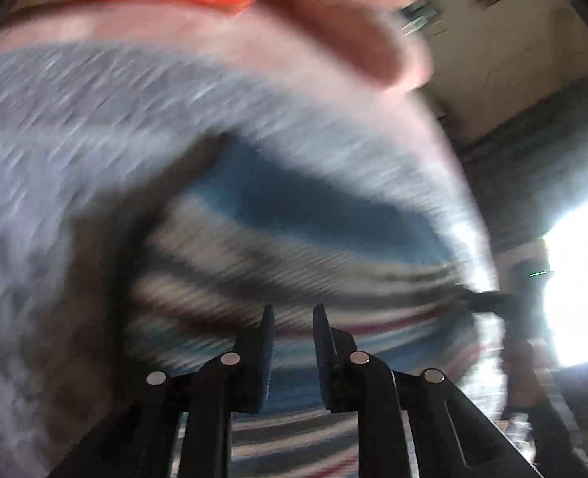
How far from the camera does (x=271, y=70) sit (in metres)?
0.28

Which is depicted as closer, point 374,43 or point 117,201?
point 117,201

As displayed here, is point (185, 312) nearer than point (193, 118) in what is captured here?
Yes

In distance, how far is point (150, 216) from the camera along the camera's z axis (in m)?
0.13

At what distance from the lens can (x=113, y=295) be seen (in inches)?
4.27

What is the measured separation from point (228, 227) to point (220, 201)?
0.76 inches

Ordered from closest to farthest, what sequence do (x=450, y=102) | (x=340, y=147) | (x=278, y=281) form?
(x=278, y=281), (x=340, y=147), (x=450, y=102)

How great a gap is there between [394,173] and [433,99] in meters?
1.93

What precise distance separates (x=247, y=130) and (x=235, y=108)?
0.100 feet

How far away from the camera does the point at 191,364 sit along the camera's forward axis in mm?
113

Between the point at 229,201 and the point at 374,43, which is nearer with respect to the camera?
the point at 229,201

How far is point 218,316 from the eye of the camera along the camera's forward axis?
0.427 ft

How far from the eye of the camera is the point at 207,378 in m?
0.06

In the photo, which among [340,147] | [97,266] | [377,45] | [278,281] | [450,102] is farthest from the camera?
[450,102]

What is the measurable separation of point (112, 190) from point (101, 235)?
0.03 metres

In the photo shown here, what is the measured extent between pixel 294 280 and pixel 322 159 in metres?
0.16

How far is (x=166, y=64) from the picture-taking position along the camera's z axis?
0.18m

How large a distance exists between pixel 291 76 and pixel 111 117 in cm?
26.6

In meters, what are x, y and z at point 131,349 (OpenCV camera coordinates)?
(-0.089, 0.059, 0.102)

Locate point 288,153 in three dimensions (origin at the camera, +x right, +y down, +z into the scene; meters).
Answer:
(-0.005, -0.084, 0.232)

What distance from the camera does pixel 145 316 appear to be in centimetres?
11.0

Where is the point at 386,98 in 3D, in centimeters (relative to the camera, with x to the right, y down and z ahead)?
(25.0, -38.3, 55.5)

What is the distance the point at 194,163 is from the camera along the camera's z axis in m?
0.17
